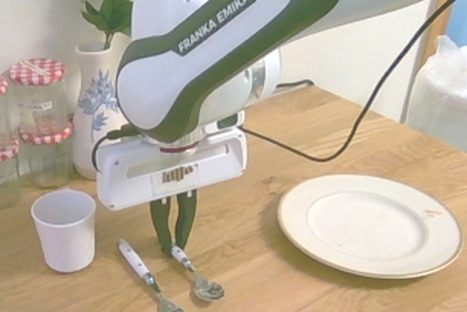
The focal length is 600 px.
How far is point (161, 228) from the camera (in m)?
0.78
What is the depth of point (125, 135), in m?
0.70
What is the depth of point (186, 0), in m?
0.61
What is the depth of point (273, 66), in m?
0.60
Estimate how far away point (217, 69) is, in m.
0.49
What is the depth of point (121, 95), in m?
0.56
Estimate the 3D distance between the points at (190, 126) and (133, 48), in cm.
8.8
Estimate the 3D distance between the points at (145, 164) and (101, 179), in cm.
5.6
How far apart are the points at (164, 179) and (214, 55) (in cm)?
26.6
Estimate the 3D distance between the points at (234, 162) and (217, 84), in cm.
27.5
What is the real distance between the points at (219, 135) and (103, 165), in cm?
14.7
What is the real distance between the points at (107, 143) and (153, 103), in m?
0.17
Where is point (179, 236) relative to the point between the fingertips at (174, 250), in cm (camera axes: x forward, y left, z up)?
-0.6, -0.6, 1.9
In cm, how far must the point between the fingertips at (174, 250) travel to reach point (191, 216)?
5.8
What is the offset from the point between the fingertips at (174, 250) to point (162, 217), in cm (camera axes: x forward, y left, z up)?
-5.0, 1.8, 4.2
